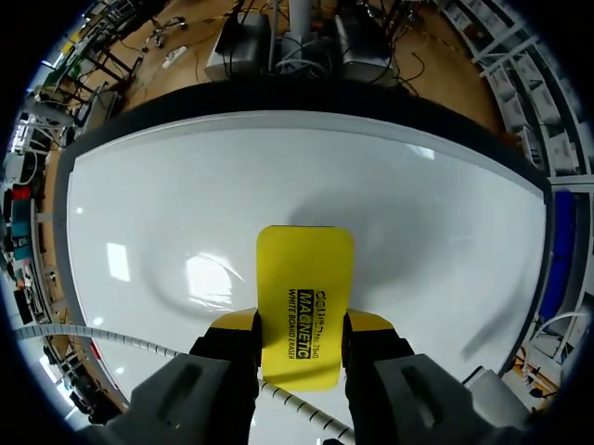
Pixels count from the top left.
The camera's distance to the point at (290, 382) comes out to 3.4 inches.
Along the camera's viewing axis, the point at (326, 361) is 3.4 inches out.
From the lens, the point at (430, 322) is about 5.9 inches away.
